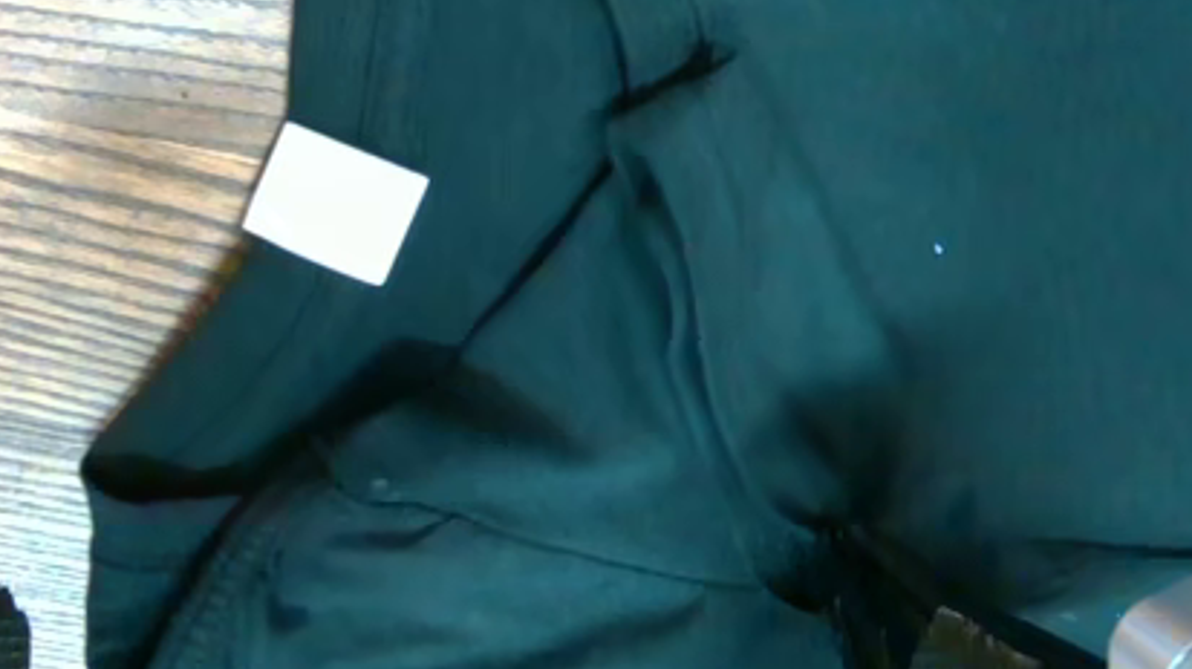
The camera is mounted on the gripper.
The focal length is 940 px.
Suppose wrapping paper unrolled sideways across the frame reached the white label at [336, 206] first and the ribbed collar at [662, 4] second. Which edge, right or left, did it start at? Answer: Left
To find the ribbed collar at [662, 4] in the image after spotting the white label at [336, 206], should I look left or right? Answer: Right
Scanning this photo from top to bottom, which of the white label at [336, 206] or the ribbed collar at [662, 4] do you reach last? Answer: The white label
